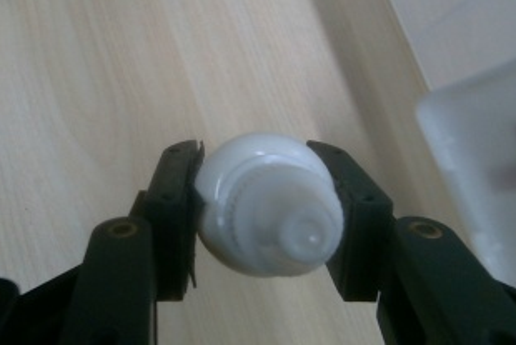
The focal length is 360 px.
How broad is the small white rounded plastic bottle?
(a) 14 mm (b) 7 mm (c) 3 mm (d) 30 mm

d

Given the small white rounded plastic bottle and the box, return the one farther from the camera.
(a) the small white rounded plastic bottle (b) the box

b

